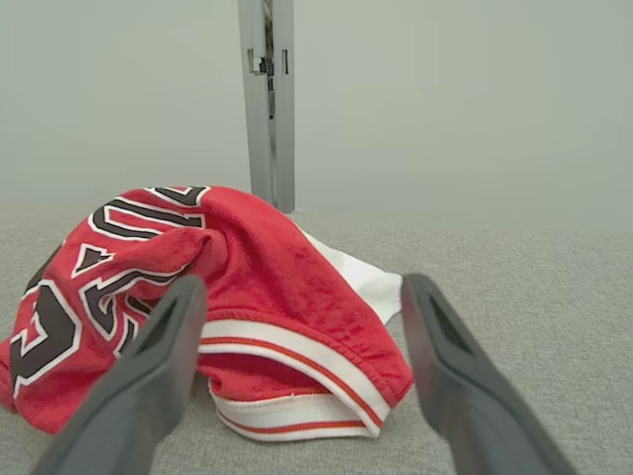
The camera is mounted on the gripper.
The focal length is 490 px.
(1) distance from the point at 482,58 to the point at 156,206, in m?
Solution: around 0.617 meters
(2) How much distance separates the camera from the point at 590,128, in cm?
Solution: around 74.6 centimeters
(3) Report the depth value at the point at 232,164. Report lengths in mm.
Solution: around 836 millimeters
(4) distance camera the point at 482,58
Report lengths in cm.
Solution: around 72.2 centimeters
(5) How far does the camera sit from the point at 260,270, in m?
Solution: around 0.255 meters
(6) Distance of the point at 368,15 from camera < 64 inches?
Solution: yes
